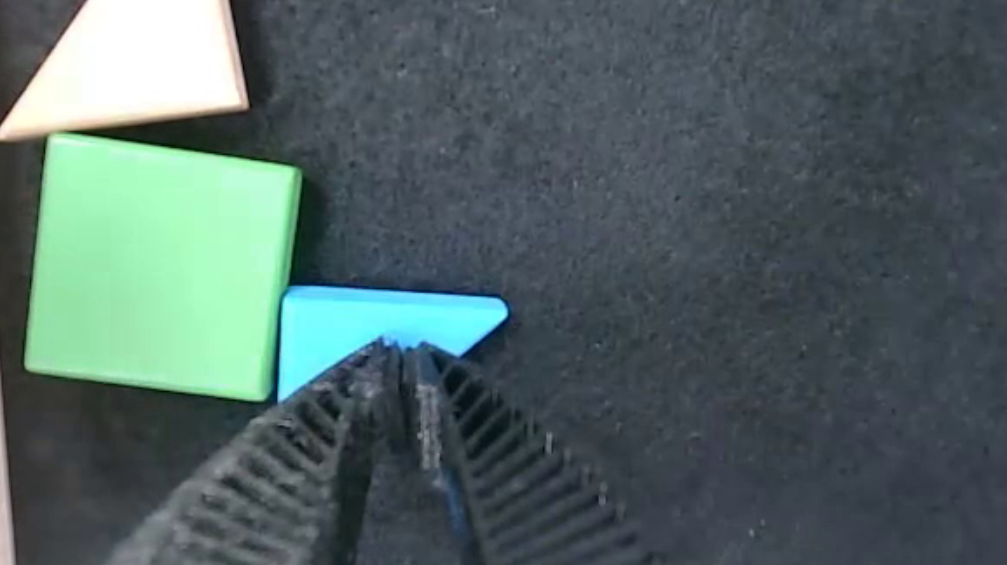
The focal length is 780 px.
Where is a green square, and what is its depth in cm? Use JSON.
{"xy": [164, 245], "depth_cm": 11.8}
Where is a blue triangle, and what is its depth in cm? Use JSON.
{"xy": [327, 323], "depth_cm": 12.2}
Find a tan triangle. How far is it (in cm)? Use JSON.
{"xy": [149, 53], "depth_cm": 11.8}
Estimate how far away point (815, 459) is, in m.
0.138
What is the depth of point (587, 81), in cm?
12.9
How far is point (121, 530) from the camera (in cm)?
13.3
